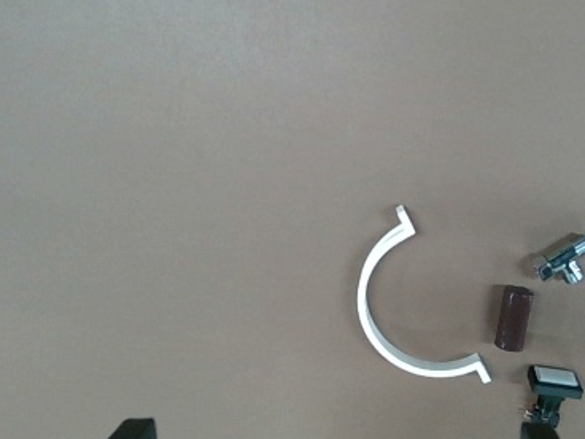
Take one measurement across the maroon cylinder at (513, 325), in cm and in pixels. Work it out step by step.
Real size ~ 6.6 cm
Endpoints: (509, 351), (519, 287)
Size in the image = sqrt((519 - 509)**2 + (351 - 287)**2) = 65 px
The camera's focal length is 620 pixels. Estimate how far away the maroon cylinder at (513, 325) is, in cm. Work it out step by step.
Depth = focal length * real size / size in the image = 620 * 6.6 / 65 = 63.0 cm
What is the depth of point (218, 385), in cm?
66.2
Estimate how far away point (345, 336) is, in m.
0.65
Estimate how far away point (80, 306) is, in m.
0.65
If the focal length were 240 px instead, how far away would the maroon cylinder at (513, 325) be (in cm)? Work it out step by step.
Depth = focal length * real size / size in the image = 240 * 6.6 / 65 = 24.4 cm
